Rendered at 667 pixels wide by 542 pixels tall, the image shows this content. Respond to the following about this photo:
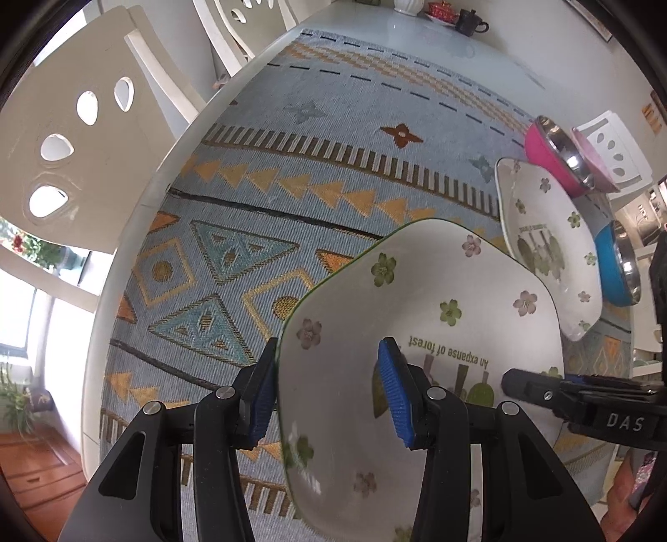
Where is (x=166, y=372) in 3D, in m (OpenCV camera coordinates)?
(-0.107, 0.061, 0.139)

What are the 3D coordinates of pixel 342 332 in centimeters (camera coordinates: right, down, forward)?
(0.7, 2.5, 12.1)

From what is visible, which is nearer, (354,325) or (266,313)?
(354,325)

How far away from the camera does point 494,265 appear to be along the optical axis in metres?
0.148

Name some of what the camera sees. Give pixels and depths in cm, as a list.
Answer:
- patterned tablecloth (271,200): 18.0 cm

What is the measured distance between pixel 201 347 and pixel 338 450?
0.103 meters

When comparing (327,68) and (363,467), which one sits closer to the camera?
(363,467)

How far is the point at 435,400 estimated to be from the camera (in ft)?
0.253

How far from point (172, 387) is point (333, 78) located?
342mm

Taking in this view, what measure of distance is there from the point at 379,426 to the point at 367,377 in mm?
29

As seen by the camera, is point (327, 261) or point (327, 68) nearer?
point (327, 261)

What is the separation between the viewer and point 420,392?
3.31 inches

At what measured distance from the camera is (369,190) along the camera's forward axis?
19.1 cm

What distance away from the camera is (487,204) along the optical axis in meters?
0.203

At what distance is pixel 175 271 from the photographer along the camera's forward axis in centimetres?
15.8

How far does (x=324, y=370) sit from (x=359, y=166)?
0.160 metres

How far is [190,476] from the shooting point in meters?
0.115

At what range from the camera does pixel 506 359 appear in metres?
0.136
